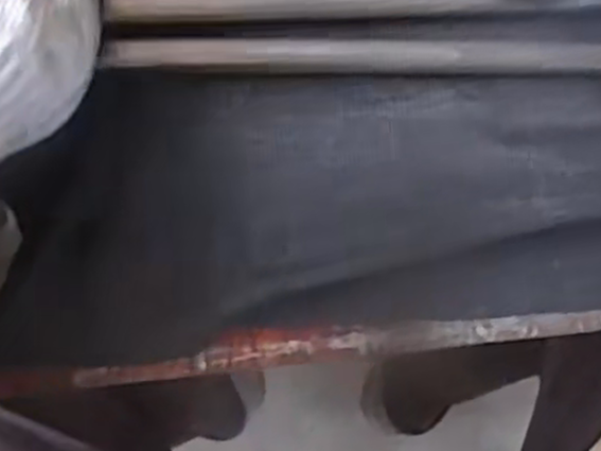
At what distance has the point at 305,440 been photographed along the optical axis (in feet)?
3.264

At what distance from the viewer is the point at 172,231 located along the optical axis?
13.13 inches

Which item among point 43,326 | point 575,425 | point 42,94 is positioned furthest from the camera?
point 575,425

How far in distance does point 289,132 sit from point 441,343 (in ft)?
0.351

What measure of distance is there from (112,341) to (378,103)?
0.468ft

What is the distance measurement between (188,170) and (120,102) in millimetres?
39

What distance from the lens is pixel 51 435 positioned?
0.415 meters

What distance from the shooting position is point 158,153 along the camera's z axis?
0.337 metres

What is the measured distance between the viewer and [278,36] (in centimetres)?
35.0

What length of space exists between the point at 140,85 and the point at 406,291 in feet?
0.445

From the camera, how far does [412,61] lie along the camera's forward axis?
0.347m

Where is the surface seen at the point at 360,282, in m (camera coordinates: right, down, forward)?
(0.024, 0.023, 0.327)

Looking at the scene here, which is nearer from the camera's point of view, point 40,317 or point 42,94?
point 42,94

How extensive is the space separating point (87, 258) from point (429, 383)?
530 mm

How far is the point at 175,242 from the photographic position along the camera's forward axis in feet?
1.092

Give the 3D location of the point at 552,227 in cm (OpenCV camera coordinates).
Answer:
(10.6, 0.1, 33.7)

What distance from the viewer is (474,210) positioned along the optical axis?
33.2 centimetres

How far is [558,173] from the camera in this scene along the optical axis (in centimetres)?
34.2

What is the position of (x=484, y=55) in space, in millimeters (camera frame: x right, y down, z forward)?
(80, -73, 348)

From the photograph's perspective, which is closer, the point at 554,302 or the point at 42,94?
the point at 42,94

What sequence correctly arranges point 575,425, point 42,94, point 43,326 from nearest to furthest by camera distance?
1. point 42,94
2. point 43,326
3. point 575,425

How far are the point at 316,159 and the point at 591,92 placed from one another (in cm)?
12.6
